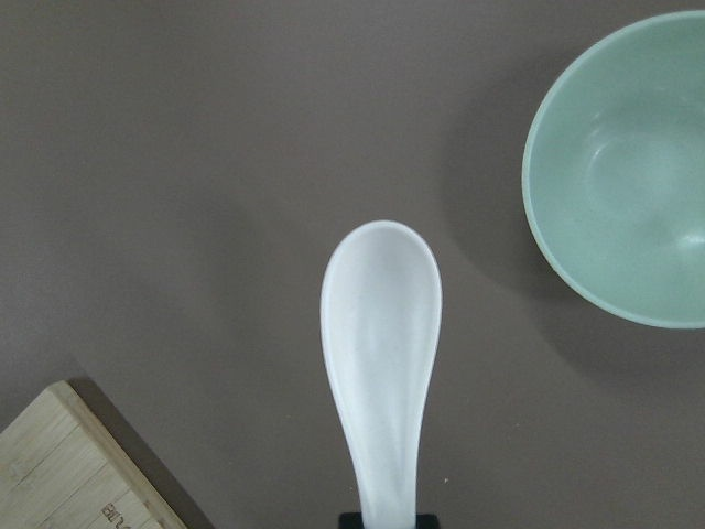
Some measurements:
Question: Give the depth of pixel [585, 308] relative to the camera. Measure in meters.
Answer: Roughly 0.277 m

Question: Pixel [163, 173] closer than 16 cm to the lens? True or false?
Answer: False

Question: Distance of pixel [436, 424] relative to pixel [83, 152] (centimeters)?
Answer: Roughly 27.7 cm

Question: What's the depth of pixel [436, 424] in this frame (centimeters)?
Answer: Roughly 29.6 cm

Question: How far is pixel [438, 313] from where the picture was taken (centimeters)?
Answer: Roughly 17.7 cm

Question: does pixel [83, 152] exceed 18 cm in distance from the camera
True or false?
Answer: True

